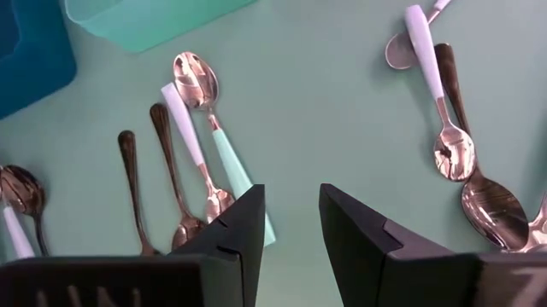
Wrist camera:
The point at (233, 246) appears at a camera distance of 6.1 cm.
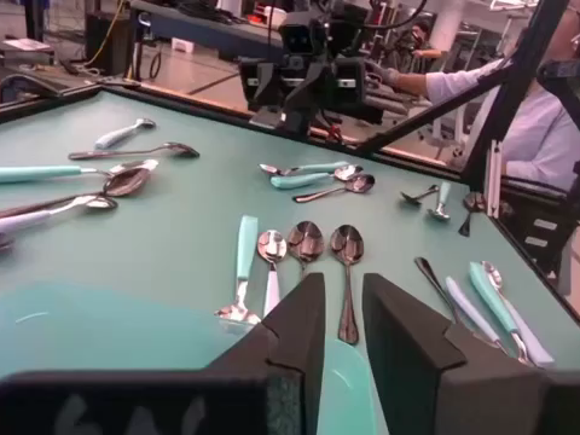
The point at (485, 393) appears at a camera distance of 4.5 cm.
